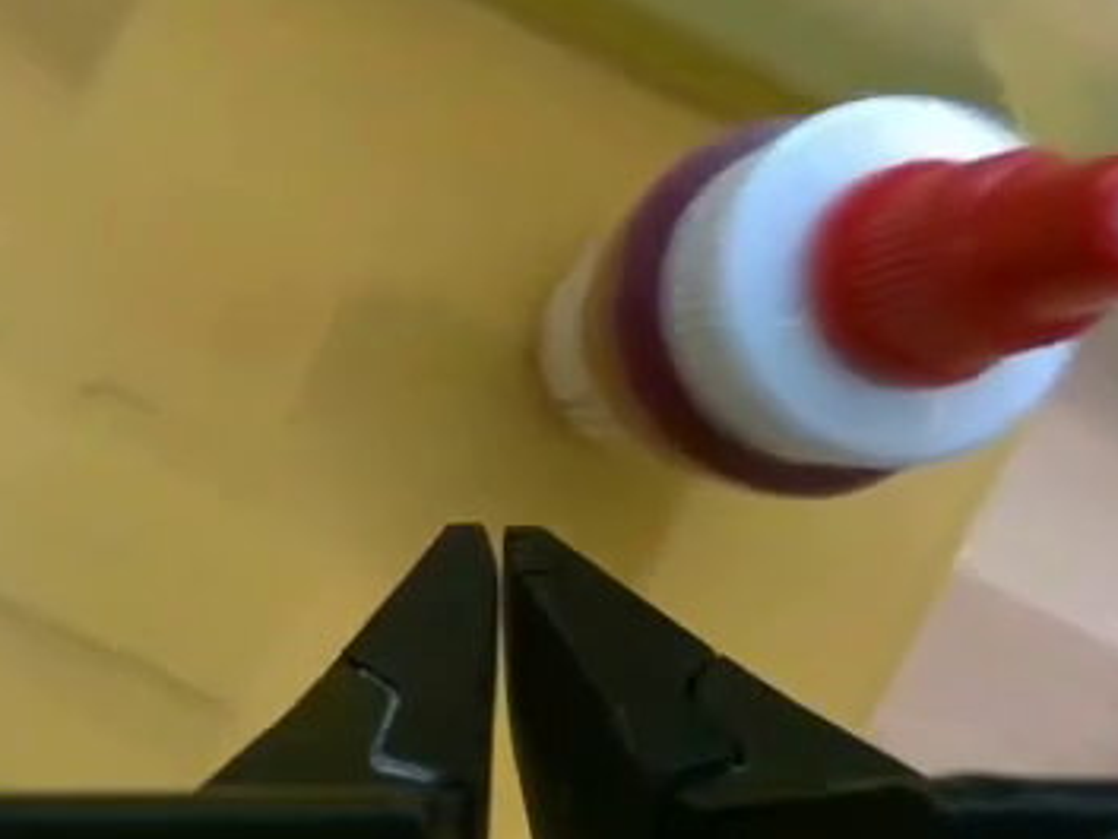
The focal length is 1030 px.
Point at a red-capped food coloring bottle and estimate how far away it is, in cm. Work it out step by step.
Position in the image: (850, 292)
Endpoints: (825, 112), (940, 458)
Span in pixels = √((940 − 825)² + (458 − 112)²) = 365 px
True span ≈ 2.9 cm
Distance from the camera = focal length × true span / span in pixels = 1030 × 2.9 / 365 = 8.2 cm
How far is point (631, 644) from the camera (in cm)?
7.9
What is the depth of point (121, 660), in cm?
17.2
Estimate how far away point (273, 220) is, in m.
0.172
